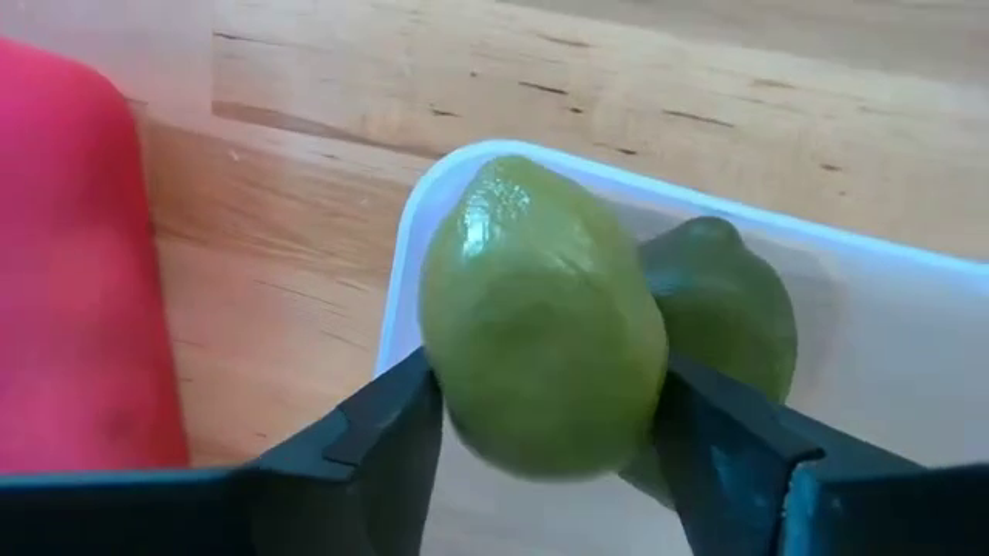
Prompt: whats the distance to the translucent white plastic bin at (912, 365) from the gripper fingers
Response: 12.3 cm

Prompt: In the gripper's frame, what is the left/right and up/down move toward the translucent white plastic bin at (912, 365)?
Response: right: 11.4 cm, down: 2.3 cm

